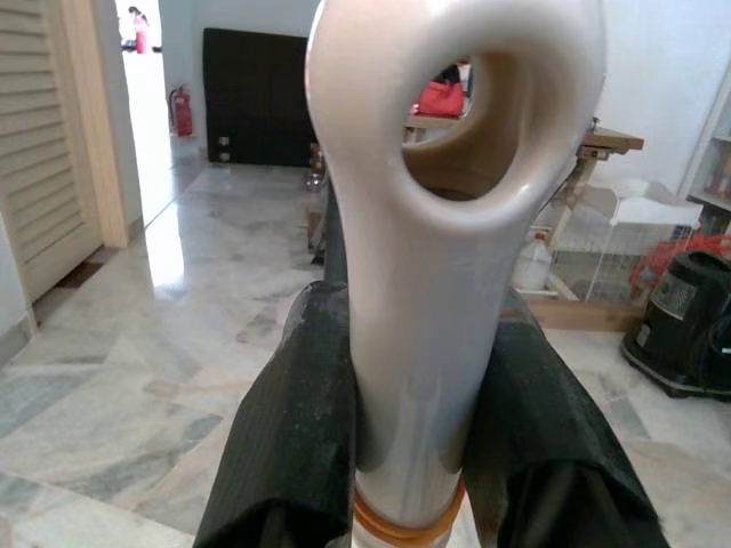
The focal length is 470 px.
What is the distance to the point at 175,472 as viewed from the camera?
102.0 cm

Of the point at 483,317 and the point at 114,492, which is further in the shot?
the point at 114,492

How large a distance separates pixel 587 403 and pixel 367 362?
3.6 cm

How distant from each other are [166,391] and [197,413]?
0.13m

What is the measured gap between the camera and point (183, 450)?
107.2 centimetres

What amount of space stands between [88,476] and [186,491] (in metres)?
0.22

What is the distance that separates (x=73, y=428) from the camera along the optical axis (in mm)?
1103

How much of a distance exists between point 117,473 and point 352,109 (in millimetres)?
1175

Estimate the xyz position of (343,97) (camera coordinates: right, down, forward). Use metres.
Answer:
(-0.004, -0.025, 0.067)

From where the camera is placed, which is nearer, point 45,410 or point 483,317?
point 483,317

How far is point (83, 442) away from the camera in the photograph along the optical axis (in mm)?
1068

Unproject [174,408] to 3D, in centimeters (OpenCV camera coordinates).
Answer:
(-49.9, 34.2, 118.8)

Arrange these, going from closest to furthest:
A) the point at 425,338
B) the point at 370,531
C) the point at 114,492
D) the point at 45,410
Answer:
the point at 425,338 < the point at 370,531 < the point at 114,492 < the point at 45,410

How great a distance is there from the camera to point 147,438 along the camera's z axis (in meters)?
1.09

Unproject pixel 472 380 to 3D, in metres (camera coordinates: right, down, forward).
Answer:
(0.015, 0.016, 0.068)

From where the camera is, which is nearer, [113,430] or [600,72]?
[600,72]

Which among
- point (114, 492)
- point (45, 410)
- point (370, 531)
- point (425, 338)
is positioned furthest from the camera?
point (45, 410)

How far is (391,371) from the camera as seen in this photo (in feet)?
0.21

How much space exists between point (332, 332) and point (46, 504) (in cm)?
115.8

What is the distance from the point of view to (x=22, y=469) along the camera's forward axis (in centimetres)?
99.3

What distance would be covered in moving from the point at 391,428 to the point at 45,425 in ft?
4.37

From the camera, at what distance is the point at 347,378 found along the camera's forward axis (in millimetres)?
67

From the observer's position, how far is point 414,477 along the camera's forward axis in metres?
0.08
